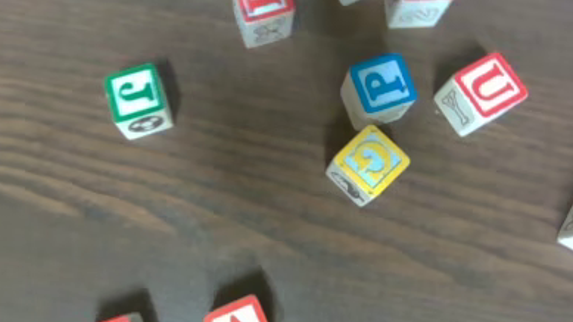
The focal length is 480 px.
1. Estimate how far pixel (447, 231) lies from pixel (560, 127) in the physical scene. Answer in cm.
9.3
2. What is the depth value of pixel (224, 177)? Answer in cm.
28.7
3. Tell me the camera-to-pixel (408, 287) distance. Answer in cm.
27.8
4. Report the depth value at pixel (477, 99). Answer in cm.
27.7
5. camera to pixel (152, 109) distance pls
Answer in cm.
26.3
